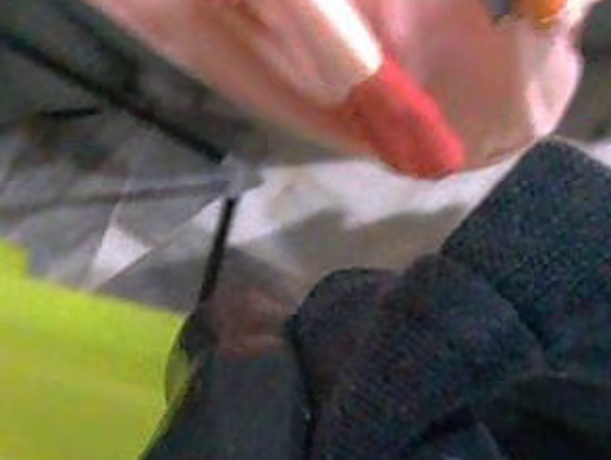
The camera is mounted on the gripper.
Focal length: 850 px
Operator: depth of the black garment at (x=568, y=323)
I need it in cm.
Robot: ~6.7 cm
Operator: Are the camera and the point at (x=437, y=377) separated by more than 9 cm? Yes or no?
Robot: no
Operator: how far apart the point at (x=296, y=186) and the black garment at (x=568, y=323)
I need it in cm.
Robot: ~101.8 cm
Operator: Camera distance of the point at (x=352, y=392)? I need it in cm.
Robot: ~6.5 cm
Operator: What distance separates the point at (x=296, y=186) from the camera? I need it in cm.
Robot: ~108.3 cm
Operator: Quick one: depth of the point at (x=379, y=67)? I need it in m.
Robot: ~0.610 m
